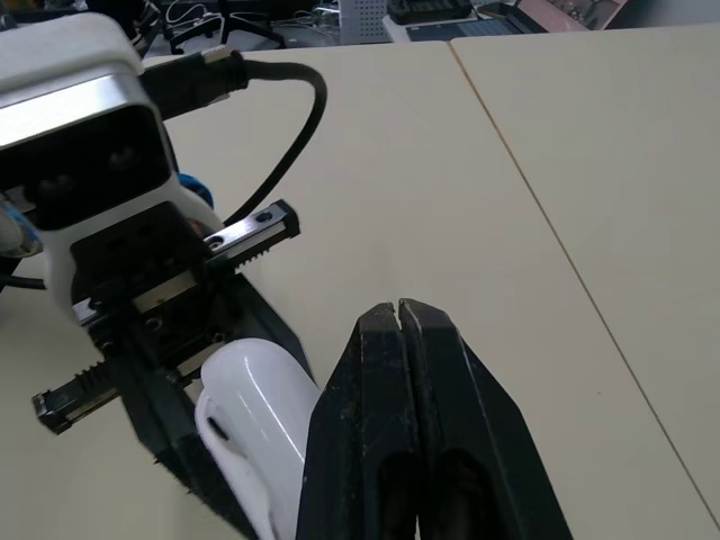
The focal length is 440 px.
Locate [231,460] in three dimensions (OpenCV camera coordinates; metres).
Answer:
(-0.027, 0.039, 0.091)

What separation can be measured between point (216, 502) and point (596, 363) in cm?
22.6

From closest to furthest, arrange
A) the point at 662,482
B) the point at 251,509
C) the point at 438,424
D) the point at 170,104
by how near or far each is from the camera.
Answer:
1. the point at 438,424
2. the point at 251,509
3. the point at 170,104
4. the point at 662,482

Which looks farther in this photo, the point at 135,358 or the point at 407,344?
the point at 135,358

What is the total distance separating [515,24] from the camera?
899 mm

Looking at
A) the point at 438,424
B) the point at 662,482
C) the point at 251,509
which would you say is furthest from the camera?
the point at 662,482

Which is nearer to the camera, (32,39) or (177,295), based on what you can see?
(32,39)

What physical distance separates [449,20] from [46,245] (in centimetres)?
108.4

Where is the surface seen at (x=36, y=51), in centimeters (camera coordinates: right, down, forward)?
(-7.3, -5.0, 9.8)

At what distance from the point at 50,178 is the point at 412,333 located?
0.092m

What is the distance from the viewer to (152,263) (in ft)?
0.449

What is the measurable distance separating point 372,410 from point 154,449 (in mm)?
81

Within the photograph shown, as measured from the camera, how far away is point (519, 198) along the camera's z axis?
35.0 cm

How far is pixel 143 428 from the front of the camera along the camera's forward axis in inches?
4.76

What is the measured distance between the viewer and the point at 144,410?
126 mm

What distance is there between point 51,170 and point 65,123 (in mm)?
14

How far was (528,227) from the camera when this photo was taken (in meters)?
0.328

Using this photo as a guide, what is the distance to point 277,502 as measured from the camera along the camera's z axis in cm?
8.3

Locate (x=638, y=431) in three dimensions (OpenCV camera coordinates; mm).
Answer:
(147, 83, 227)

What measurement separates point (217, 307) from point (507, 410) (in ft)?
0.366

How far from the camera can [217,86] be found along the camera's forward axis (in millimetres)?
128

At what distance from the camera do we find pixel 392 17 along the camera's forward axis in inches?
39.49
